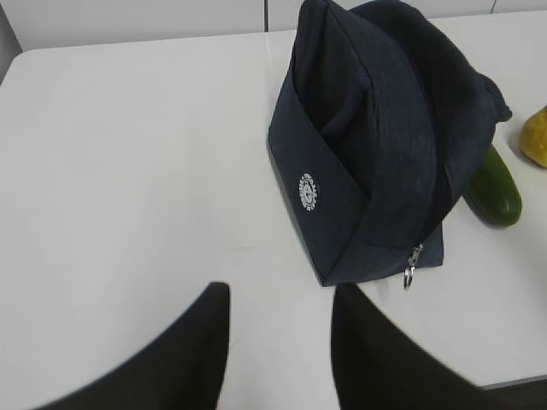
Suppose the robot wants the bag seen at <380, 134> dead centre in its view. Should it rotate the camera left or right?
Answer: right
To push the bag seen at <380, 134> aside, should the gripper travel along the right or left part of the frame?
Answer: right
